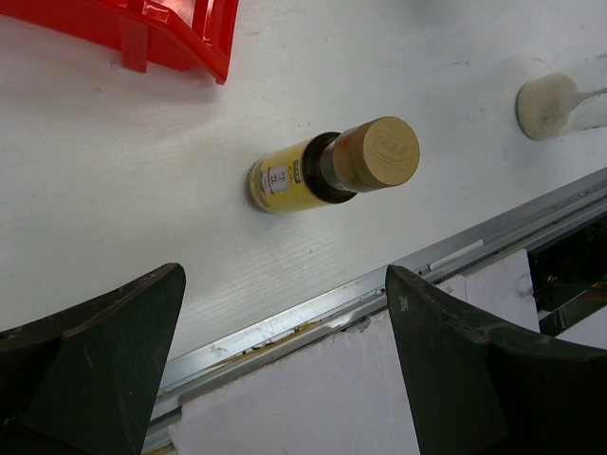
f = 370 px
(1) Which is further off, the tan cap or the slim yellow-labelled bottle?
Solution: the slim yellow-labelled bottle
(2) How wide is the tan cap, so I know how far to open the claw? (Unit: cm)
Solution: ~3.6 centimetres
